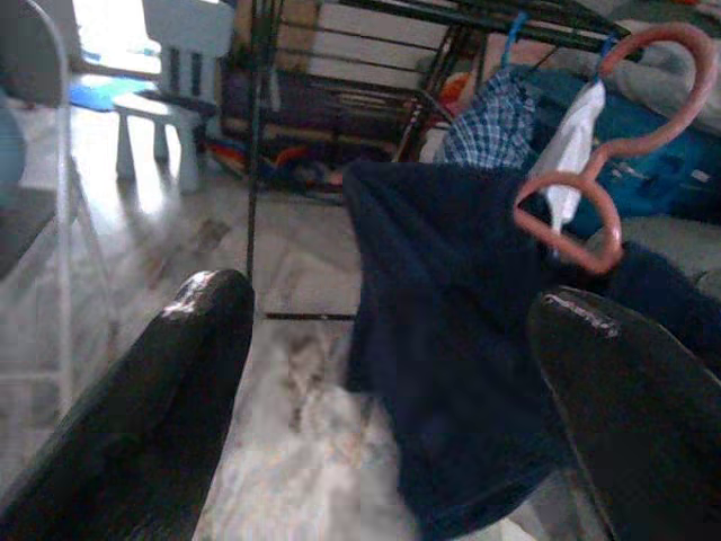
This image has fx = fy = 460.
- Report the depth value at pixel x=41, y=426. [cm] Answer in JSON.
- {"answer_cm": 89.0}
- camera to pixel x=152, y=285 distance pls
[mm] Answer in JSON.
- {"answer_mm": 1274}
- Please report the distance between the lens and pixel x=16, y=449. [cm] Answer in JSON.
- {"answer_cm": 84.9}
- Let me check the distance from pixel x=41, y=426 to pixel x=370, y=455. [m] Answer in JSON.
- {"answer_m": 0.658}
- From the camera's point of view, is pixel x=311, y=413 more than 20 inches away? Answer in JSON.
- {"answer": true}
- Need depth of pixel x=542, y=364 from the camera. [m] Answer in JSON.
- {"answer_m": 0.096}
